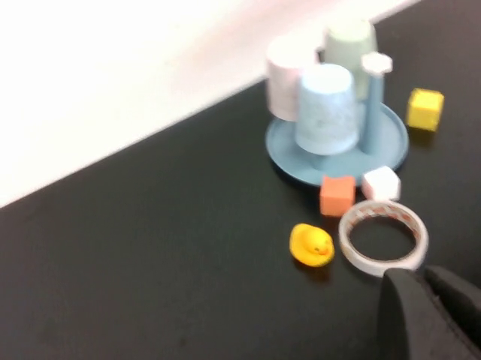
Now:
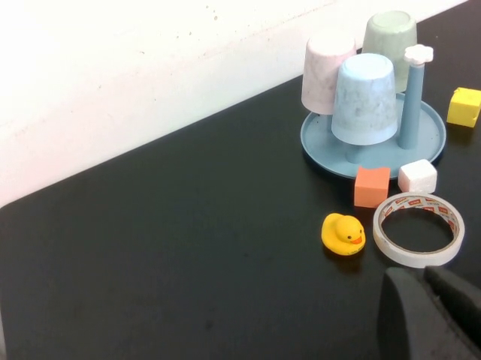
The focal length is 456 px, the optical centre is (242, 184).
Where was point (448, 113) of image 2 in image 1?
[409, 117]
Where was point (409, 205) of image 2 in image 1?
[373, 212]
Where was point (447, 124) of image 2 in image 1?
[408, 128]
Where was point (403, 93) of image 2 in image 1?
[364, 99]
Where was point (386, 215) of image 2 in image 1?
[352, 223]
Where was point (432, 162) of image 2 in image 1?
[394, 169]
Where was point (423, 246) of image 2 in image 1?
[387, 254]
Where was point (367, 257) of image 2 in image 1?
[336, 267]
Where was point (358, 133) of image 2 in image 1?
[321, 143]
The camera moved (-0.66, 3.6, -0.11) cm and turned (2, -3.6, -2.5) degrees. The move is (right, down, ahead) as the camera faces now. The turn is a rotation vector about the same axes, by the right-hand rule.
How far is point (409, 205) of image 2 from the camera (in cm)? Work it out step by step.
Same point in image 1: (373, 212)
Lens distortion: small
With the camera's turn undone = (373, 212) rotated by (-2, 3.6, 2.5) degrees = (403, 235)
Parallax in y = 235 − 205 = 30 px
Pixels from centre = 235 − 184 = 51 px
Depth = (focal length × move down − pixels from centre × move ahead) / parallax = (456 × 3.6 − 51 × (-0.11)) / 30 = (1641.6 − (-5.61)) / 30 = 1647.21 / 30 = 54.9 cm
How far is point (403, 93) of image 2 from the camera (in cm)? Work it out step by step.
Same point in image 1: (364, 99)
Lens distortion: small
With the camera's turn undone = (364, 99) rotated by (-2, 3.6, 2.5) degrees = (398, 120)
Parallax in y = 120 − 93 = 27 px
Pixels from centre = 120 − 184 = -64 px
Depth = (focal length × move down − pixels from centre × move ahead) / parallax = (456 × 3.6 − (-64) × (-0.11)) / 27 = (1641.6 − 7.04) / 27 = 1634.56 / 27 = 60.5 cm
